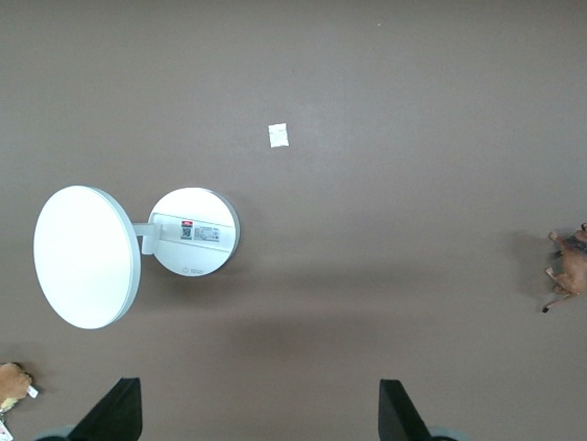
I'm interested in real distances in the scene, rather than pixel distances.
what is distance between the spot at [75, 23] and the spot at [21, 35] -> 7.6 cm
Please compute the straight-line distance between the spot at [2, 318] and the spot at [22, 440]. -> 19.0 cm
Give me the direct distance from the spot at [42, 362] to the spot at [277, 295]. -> 36.3 cm
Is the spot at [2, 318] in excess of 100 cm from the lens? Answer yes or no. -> No
